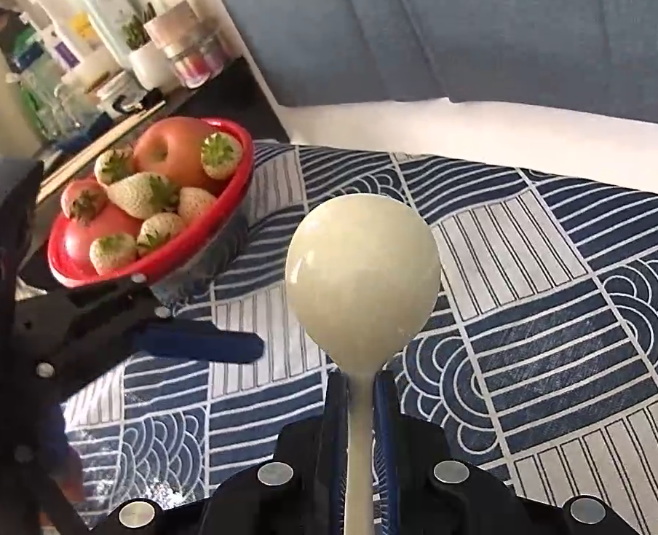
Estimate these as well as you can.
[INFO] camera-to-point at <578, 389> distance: 16.6 centimeters.
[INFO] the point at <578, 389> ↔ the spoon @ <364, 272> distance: 12.5 centimeters.
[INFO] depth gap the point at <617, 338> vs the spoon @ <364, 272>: 6.4 centimeters.
